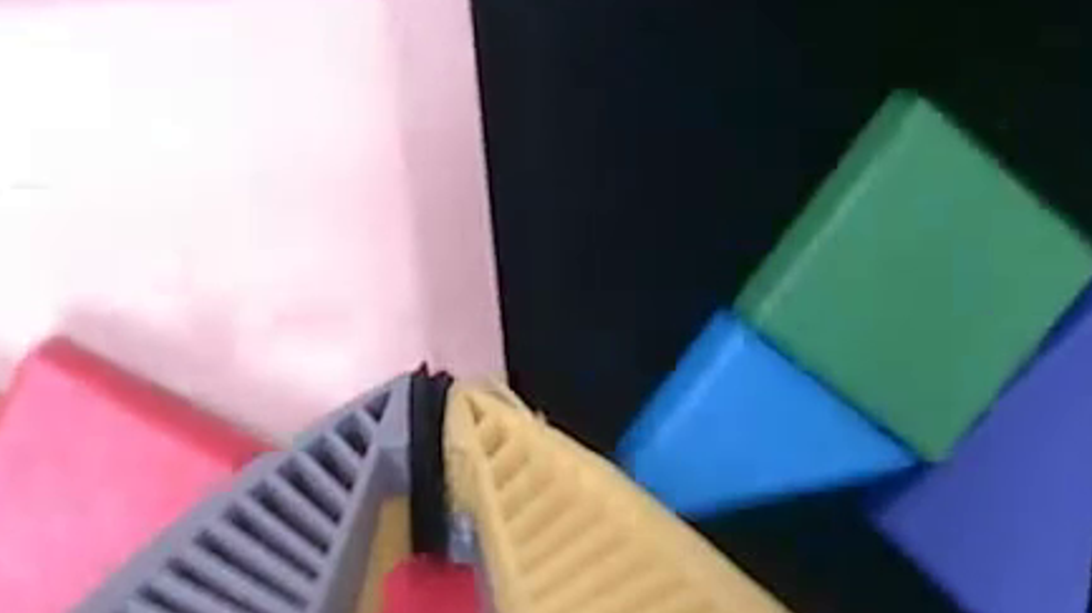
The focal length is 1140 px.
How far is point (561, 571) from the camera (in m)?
0.10
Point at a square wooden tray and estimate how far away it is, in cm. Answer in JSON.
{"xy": [427, 23], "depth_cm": 13.2}
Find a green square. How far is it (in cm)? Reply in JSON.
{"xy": [916, 273], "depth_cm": 14.6}
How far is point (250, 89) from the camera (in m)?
0.13
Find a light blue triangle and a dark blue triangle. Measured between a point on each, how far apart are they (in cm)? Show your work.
Light blue triangle: pixel (755, 435), depth ≈ 14.8 cm
Dark blue triangle: pixel (1017, 490), depth ≈ 15.7 cm
Offset in the image plane ≈ 3.9 cm
Depth offset = 15.7 − 14.8 = 0.9 cm
Distance = √(offset in the image plane² + depth offset²) = √(3.9² + 0.9²) = 4.0 cm
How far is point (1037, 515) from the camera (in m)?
0.16
